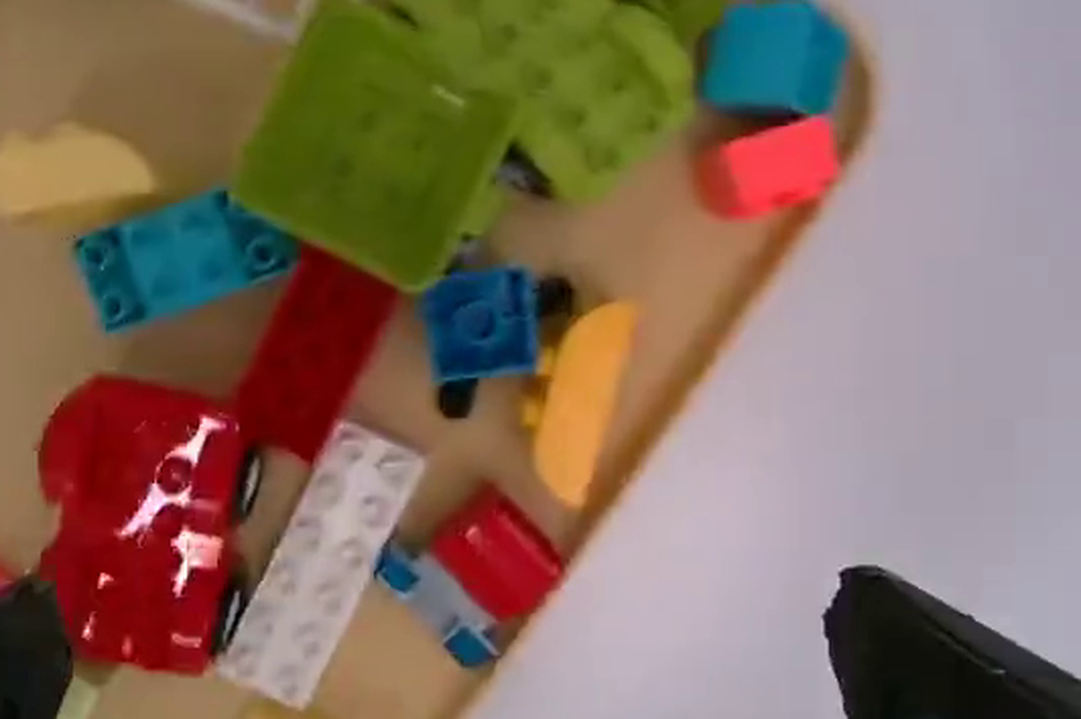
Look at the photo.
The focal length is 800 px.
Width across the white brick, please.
3.2 cm.
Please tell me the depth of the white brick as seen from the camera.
26.1 cm.
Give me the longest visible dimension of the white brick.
9.9 cm.
